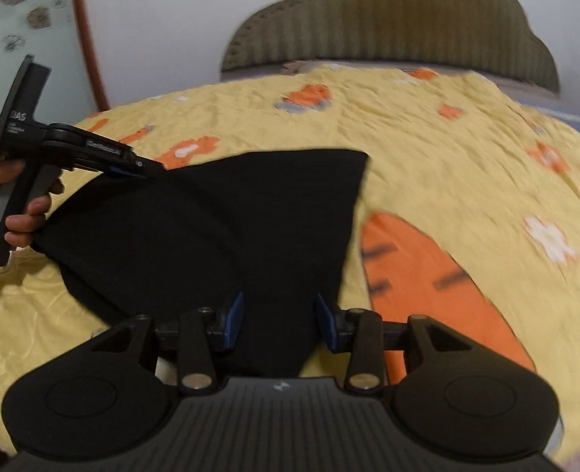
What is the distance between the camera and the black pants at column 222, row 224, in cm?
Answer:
Roughly 19.4 centimeters from the viewpoint.
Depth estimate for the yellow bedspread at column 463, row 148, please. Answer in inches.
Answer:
Its depth is about 11.5 inches.
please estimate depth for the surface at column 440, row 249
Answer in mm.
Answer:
I'd say 181 millimeters.
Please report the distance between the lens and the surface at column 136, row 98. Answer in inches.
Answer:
Maybe 51.5 inches.
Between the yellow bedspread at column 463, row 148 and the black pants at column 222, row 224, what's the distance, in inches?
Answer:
Best guess: 11.7 inches.
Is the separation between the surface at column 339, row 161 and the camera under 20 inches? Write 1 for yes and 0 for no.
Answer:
1
